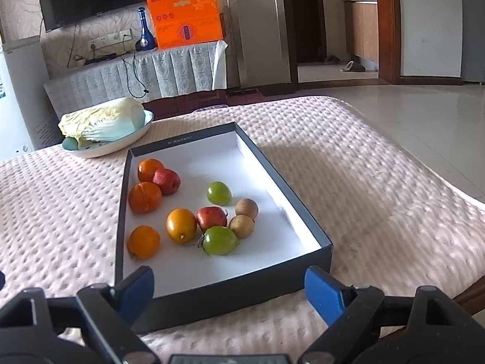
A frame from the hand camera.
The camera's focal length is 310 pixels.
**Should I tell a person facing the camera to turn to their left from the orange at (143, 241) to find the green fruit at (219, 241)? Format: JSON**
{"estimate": "yes"}

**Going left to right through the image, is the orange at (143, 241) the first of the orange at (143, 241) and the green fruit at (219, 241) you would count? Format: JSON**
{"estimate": "yes"}

